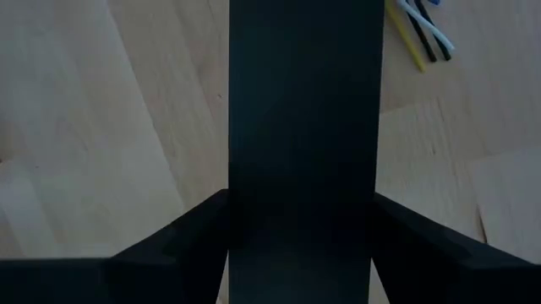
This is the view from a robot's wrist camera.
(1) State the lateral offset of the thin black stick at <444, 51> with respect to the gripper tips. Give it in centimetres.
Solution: It's 7.9 centimetres to the right.
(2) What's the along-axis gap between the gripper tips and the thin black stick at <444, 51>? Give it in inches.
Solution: 2.3 inches more.
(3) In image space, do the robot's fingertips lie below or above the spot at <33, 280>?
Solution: In the image, the robot's fingertips are above the spot at <33, 280>.
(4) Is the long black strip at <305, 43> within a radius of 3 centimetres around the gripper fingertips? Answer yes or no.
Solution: no
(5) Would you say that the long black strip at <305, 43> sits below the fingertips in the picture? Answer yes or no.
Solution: No.
